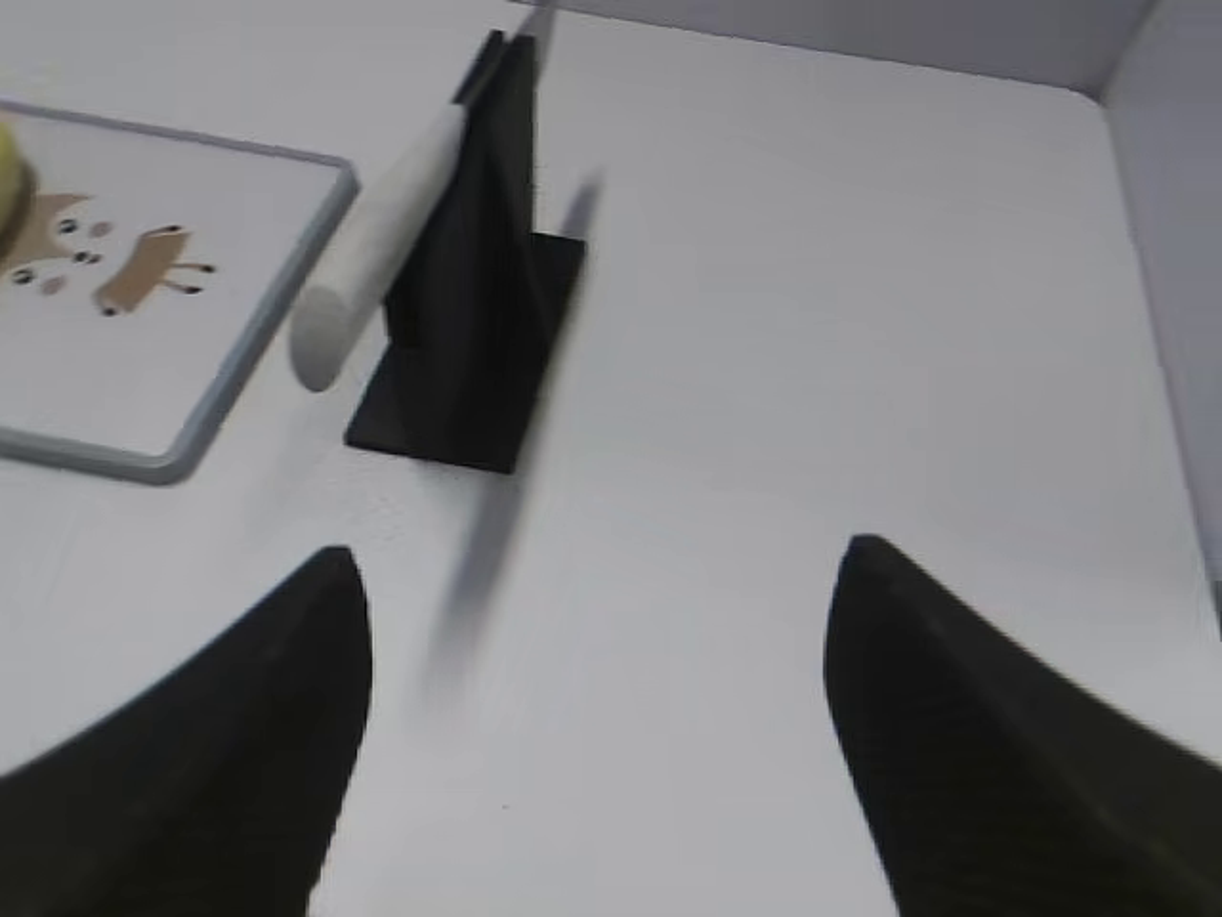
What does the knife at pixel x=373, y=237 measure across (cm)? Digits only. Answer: 2.2
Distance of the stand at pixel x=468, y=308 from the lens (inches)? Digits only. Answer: 15.8
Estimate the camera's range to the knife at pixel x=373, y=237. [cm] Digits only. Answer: 29.6
